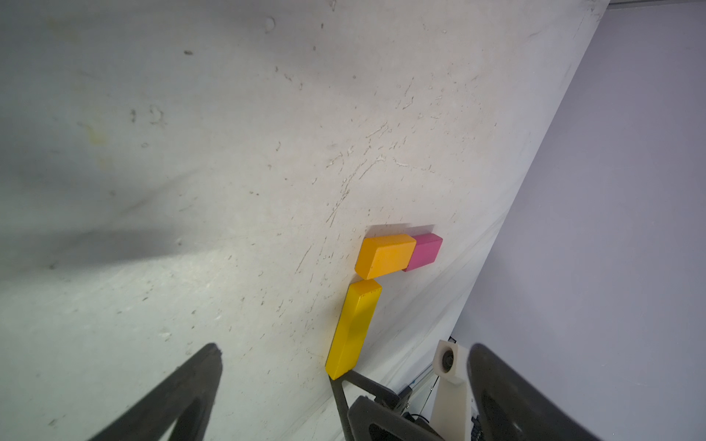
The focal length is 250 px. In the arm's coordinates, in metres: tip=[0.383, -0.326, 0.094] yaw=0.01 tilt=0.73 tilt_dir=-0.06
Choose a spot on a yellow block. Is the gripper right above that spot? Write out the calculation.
Yellow block: at (364, 291)
Where the gripper would land: (263, 262)
Error right in the image ≈ 0.073 m
Error up in the image ≈ -0.063 m
Image right, in the arm's axes = (cos(yaw), sin(yaw)) = (cos(0.01), sin(0.01)) = (1.000, 0.010)
Image up, in the arm's axes = (-sin(yaw), cos(yaw)) = (-0.010, 1.000)
Move = error right * image right + error up * image up = 0.073 * (1.000, 0.010) + (-0.063) * (-0.010, 1.000) = (0.074, -0.062) m
Goal = tip + move = (0.383, -0.326) + (0.074, -0.062) = (0.457, -0.388) m
Length of the move = sqrt(0.074^2 + (-0.062)^2) = 0.097 m
Lined up (within 0.02 m)? 0.097 >= 0.02, so no
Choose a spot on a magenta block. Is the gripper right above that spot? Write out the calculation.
Magenta block: at (427, 247)
Where the gripper would land: (263, 262)
Error right in the image ≈ 0.161 m
Error up in the image ≈ -0.060 m, after correcting for the viewing angle (in raw pixels, the point is above the landing spot)
Image right, in the arm's axes = (cos(yaw), sin(yaw)) = (cos(0.01), sin(0.01)) = (1.000, 0.010)
Image up, in the arm's axes = (-sin(yaw), cos(yaw)) = (-0.010, 1.000)
Move = error right * image right + error up * image up = 0.161 * (1.000, 0.010) + (-0.060) * (-0.010, 1.000) = (0.162, -0.058) m
Goal = tip + move = (0.383, -0.326) + (0.162, -0.058) = (0.545, -0.384) m
Length of the move = sqrt(0.162^2 + (-0.058)^2) = 0.172 m
Lined up (within 0.02 m)? 0.172 >= 0.02, so no
